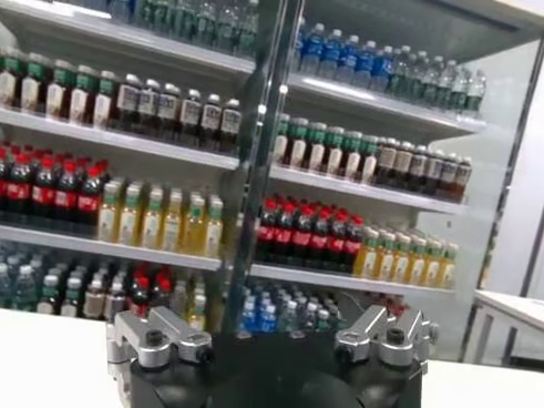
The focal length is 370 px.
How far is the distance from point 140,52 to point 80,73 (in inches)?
11.57

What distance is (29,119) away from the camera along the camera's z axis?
1.061 meters

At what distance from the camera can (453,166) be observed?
1532 millimetres

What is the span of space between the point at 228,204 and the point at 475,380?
0.895 m

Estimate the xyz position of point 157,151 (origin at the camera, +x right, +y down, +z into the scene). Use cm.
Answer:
(-37.6, -17.3, 117.5)

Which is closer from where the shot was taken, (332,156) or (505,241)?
(332,156)

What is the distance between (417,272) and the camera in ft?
4.924

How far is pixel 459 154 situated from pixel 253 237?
3.398 ft

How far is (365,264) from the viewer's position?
1.437m

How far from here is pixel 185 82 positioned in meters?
1.462

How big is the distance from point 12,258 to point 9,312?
851mm

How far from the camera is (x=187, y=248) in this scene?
1259 millimetres

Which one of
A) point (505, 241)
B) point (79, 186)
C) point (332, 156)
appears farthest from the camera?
point (505, 241)

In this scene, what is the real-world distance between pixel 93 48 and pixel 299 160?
88.6cm

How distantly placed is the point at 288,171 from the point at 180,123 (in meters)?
0.417

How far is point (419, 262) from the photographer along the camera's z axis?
1.499m

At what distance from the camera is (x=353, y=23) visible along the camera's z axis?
1530mm

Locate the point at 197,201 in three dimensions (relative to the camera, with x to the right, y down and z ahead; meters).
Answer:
(-0.261, -0.010, 1.262)

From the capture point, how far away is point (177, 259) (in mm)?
1210

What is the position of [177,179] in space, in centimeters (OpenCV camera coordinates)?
(-39.2, -10.3, 149.2)

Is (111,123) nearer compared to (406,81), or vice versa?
(111,123)

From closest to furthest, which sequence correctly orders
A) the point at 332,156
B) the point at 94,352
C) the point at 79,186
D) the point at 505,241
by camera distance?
1. the point at 94,352
2. the point at 79,186
3. the point at 332,156
4. the point at 505,241

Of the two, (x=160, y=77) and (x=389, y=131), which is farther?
(x=389, y=131)
